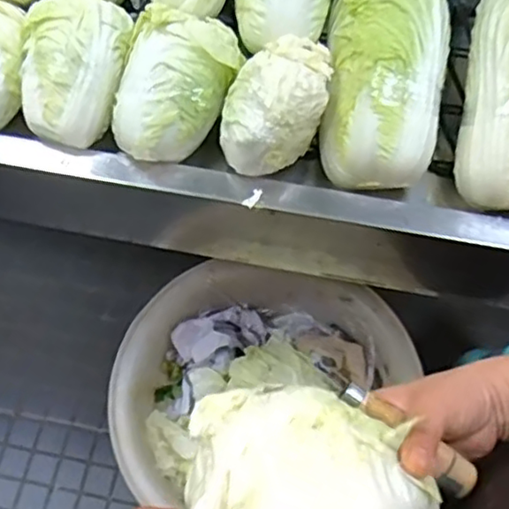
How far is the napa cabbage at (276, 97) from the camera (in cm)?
62.5
